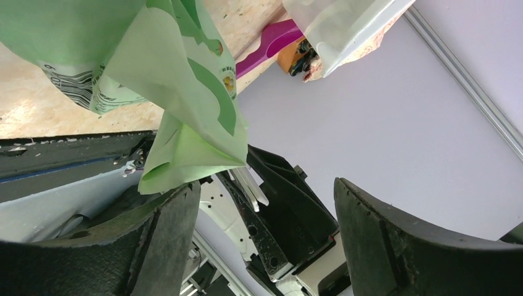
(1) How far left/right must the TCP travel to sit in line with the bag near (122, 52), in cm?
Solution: I need to move sideways to line up with the bag near (122, 52), and the move is 7.0 cm to the left.
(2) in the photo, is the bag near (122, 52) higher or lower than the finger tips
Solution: In the photo, the bag near (122, 52) appears higher than the finger tips.
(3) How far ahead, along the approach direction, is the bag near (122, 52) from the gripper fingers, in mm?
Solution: Only counting the approach direction, the bag near (122, 52) is forward of the fingertip plane by 36 mm.
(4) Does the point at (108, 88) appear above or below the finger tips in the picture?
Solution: The point at (108, 88) appears above the finger tips in the picture.
